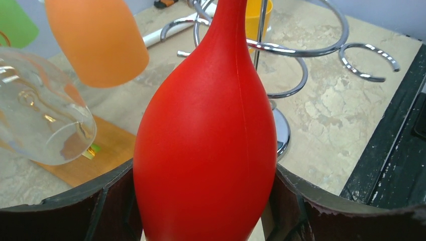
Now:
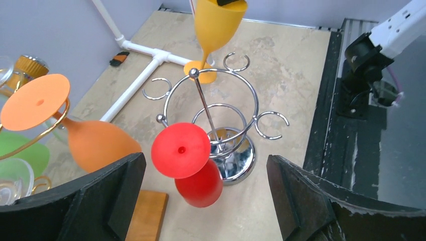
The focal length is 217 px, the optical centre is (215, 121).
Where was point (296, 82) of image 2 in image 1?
[363, 82]
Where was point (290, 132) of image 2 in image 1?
[341, 135]
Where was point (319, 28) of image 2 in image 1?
[407, 36]
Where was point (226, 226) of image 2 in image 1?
hidden
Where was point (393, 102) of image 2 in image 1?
out of view
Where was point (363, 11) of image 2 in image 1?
out of view
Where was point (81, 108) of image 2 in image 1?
hidden
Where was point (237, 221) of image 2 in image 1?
hidden
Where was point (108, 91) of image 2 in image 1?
[141, 27]
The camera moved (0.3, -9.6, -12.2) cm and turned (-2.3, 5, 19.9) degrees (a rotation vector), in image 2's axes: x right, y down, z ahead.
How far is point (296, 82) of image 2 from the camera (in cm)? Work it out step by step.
Match in image 1: (363, 82)
Lens distortion: small
Without the rotation = (363, 82) rotated by (2.3, -5, -19.9) degrees = (316, 32)
Disparity in y = 32 - 82 = -50 px
Pixels from centre = 32 - 121 = -89 px
Depth = (focal length * move down - pixels from centre * move ahead) / disparity = (217 * (-9.6) - (-89) * (-12.2)) / (-50) = (-2083.2 - 1085.8) / (-50) = -3169 / (-50) = 63.4 cm
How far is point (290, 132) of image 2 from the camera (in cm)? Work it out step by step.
Match in image 1: (341, 135)
Lens distortion: small
Without the rotation = (341, 135) rotated by (2.3, -5, -19.9) degrees = (313, 87)
Disparity in y = 87 - 132 = -45 px
Pixels from centre = 87 - 121 = -34 px
Depth = (focal length * move down - pixels from centre * move ahead) / disparity = (217 * (-9.6) - (-34) * (-12.2)) / (-45) = (-2083.2 - 414.8) / (-45) = -2498 / (-45) = 55.5 cm
